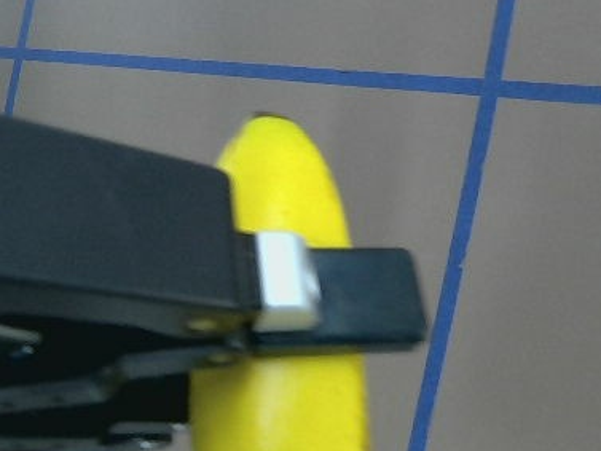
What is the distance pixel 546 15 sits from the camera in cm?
42.4

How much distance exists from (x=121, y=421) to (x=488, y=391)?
299 millimetres

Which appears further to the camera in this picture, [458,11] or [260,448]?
[458,11]

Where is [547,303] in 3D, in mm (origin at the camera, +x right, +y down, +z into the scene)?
(133, 42, 411)

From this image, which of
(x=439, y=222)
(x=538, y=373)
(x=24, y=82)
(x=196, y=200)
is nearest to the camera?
(x=196, y=200)

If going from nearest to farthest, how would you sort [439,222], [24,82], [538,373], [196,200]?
[196,200], [538,373], [439,222], [24,82]

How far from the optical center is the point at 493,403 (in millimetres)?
419

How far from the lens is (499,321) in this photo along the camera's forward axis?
42.2 centimetres

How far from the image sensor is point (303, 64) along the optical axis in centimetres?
49.0

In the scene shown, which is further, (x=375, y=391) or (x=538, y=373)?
(x=375, y=391)

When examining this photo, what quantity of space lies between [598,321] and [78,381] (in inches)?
13.16

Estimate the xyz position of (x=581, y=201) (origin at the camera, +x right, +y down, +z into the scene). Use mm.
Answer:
(150, -13, 408)

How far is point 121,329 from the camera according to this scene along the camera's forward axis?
0.124 m

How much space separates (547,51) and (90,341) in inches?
14.32

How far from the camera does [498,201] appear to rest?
42.7 cm

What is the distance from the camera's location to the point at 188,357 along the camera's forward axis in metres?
0.130

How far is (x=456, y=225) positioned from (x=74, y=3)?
0.366 m

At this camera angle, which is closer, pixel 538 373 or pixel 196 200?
pixel 196 200

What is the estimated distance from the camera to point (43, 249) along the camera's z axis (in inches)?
4.03

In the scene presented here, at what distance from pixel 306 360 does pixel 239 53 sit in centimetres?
40.6

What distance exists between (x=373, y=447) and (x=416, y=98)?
21.2cm

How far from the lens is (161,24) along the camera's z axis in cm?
54.7

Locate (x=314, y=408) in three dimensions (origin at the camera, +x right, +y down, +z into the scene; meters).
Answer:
(0.003, 0.033, 0.135)
